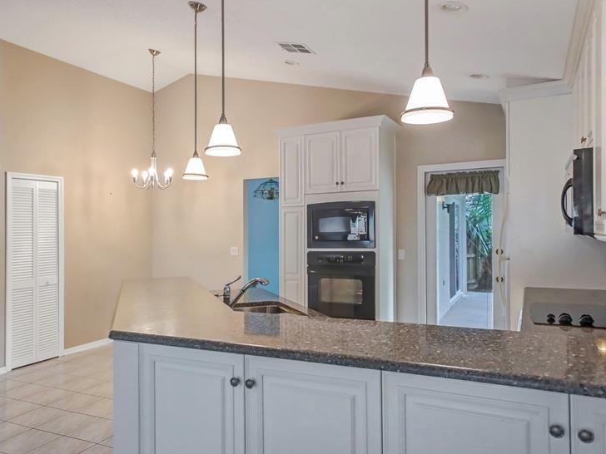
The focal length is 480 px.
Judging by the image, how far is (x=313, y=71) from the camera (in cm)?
459

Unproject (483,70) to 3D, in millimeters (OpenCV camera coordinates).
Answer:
(1205, -1055, 3331)

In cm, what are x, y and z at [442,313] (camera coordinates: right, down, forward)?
(136, 85, 484)

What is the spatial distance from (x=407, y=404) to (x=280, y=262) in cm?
366

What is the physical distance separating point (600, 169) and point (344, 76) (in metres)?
3.11

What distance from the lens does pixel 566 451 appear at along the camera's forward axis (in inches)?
43.9

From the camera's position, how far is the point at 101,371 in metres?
4.61

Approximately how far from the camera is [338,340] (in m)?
1.48

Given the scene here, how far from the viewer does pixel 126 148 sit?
19.8ft

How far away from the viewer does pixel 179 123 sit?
621cm

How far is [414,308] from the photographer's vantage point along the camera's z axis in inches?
190

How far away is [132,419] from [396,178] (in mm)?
3801

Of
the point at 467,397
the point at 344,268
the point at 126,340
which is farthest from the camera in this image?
the point at 344,268

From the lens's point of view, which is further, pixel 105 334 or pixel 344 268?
pixel 105 334

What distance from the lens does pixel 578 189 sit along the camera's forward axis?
1991mm

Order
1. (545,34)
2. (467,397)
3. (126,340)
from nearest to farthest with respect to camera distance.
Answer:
(467,397) → (126,340) → (545,34)

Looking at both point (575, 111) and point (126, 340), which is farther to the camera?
point (575, 111)

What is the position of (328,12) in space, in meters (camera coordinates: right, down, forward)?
(0.14, -1.25, 2.81)

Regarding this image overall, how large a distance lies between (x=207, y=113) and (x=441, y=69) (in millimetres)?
3313

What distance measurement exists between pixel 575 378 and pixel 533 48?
2.21 meters

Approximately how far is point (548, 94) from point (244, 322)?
2.61m

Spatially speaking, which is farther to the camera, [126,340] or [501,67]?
[501,67]

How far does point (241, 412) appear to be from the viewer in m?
1.44
